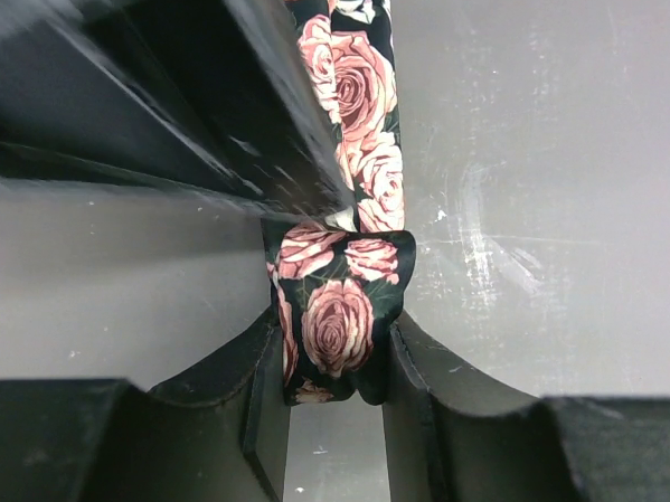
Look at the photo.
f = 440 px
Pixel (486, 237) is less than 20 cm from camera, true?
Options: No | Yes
Yes
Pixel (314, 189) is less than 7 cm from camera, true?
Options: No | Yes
No
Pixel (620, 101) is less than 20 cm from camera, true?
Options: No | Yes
Yes
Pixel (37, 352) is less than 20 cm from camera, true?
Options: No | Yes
Yes
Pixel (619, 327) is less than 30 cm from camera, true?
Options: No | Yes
Yes
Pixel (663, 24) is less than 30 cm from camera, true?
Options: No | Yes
Yes
